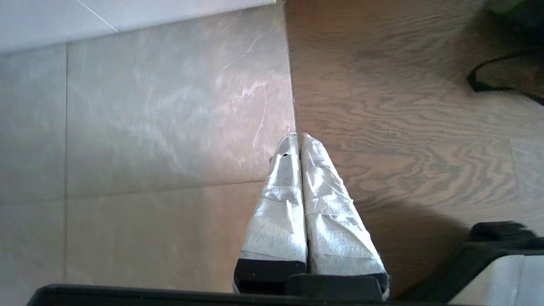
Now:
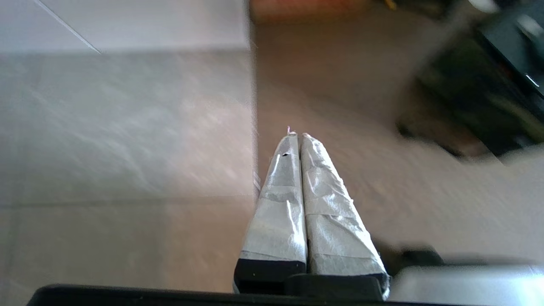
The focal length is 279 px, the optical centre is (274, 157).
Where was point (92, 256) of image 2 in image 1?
[136, 243]
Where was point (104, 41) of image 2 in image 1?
[124, 16]
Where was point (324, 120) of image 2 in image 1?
[374, 81]
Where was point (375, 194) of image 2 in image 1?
[442, 164]
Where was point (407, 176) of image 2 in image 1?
[484, 139]
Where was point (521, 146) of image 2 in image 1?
out of view
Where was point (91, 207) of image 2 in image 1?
[131, 194]
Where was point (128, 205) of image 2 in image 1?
[166, 191]
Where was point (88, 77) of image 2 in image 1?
[117, 62]
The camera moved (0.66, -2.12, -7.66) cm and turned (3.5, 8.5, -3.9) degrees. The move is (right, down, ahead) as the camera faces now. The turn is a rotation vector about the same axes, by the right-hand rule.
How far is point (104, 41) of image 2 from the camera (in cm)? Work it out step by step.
In image 1: (124, 16)
Lens distortion: small
With the camera's turn undone = (124, 16) rotated by (-3.5, -8.5, 3.9) degrees = (82, 13)
Disparity in y = 13 − 41 = -28 px
Pixels from centre = 13 − 157 = -144 px
Depth = (focal length × move down − pixels from centre × move ahead) / disparity = (279 × (-2.12) − (-144) × (-7.66)) / (-28) = (-591.48 − 1103.04) / (-28) = -1694.52 / (-28) = 60.5 cm
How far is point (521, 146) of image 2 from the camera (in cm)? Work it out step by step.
In image 1: out of view, so can't triangulate
Depth ≈ 59.1 cm
